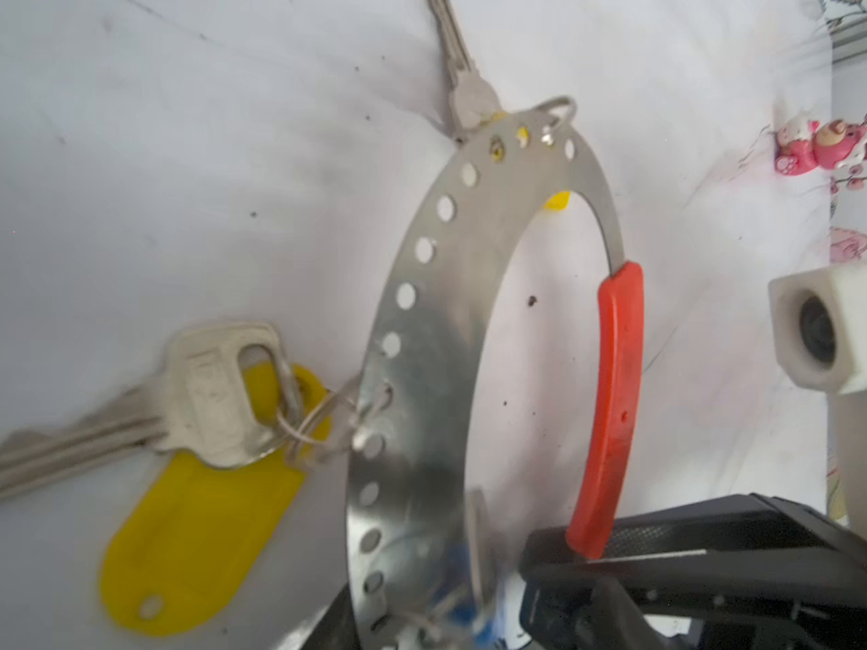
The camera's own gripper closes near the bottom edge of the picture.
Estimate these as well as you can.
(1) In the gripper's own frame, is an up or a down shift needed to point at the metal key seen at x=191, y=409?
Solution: Up.
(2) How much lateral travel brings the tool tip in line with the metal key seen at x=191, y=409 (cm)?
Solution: 5.2 cm to the left.
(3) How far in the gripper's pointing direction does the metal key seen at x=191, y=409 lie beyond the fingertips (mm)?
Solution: 9 mm.
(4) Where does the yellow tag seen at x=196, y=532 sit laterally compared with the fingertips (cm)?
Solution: 5.1 cm to the left.
